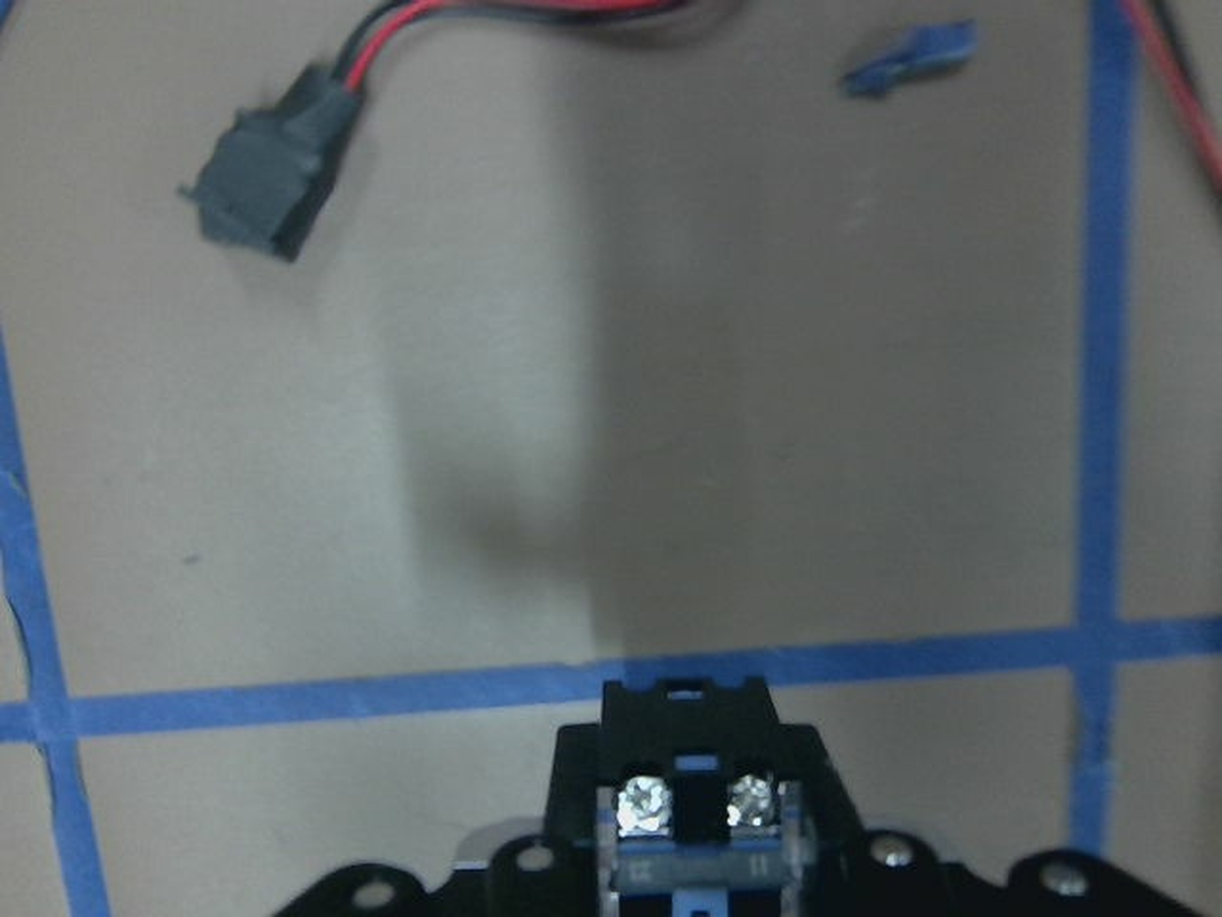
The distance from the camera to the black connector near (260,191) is 0.171 meters.
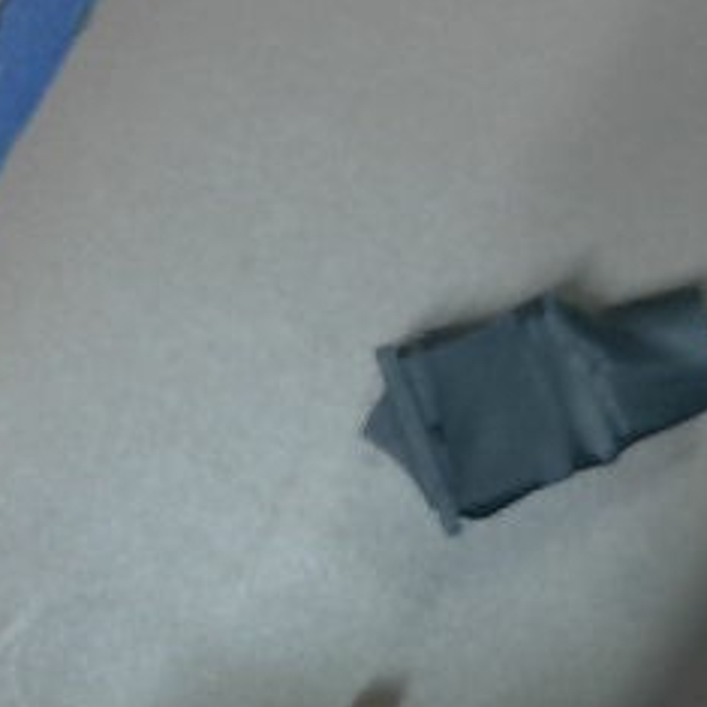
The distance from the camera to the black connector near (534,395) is 0.147 meters.
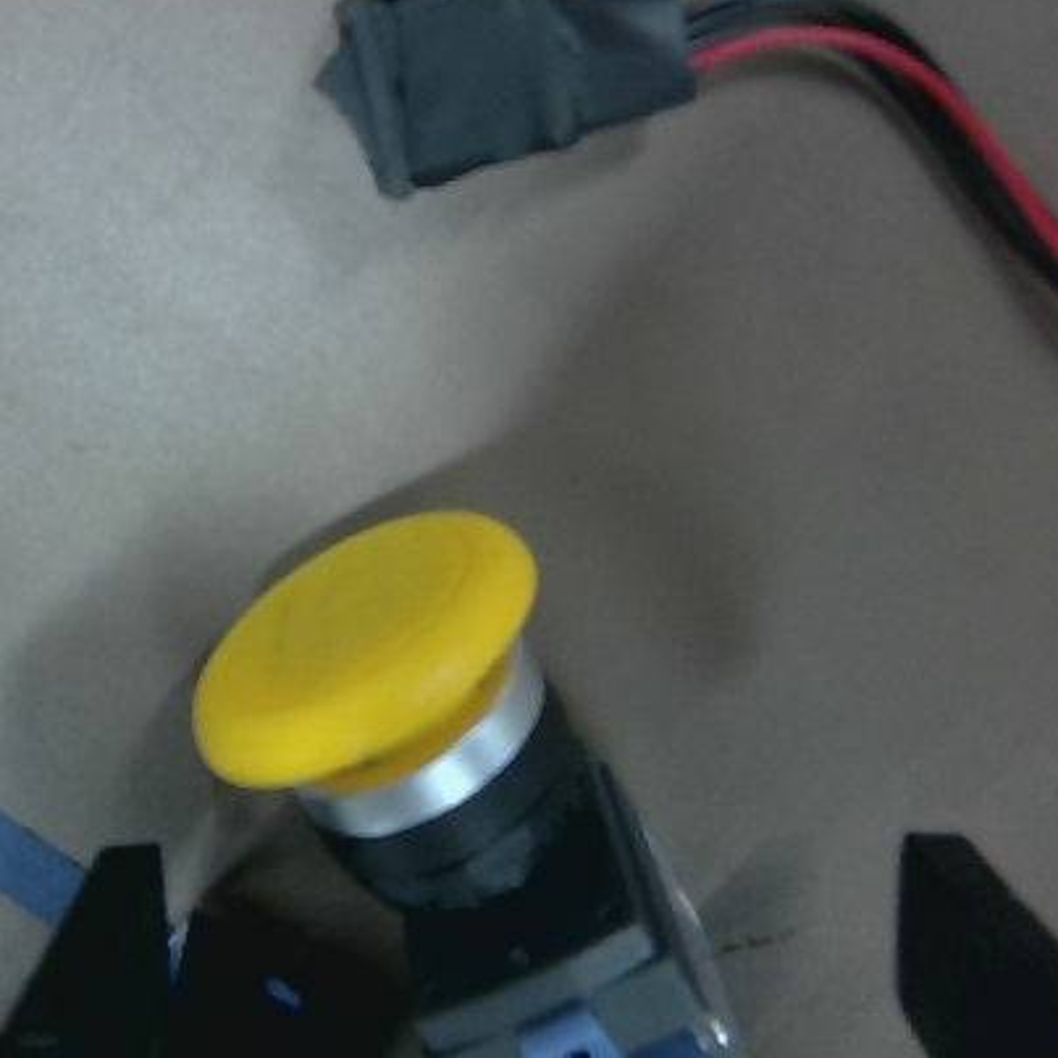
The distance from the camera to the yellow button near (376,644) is 0.117 meters.
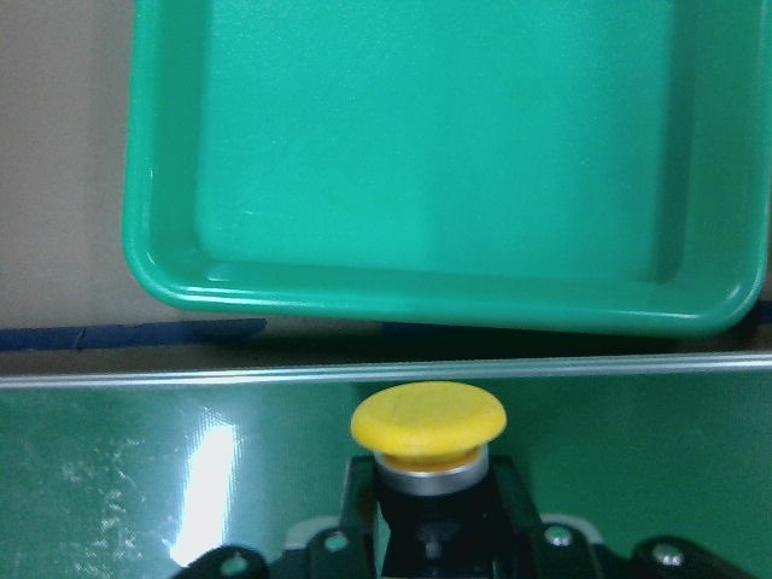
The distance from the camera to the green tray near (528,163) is 0.240 meters.
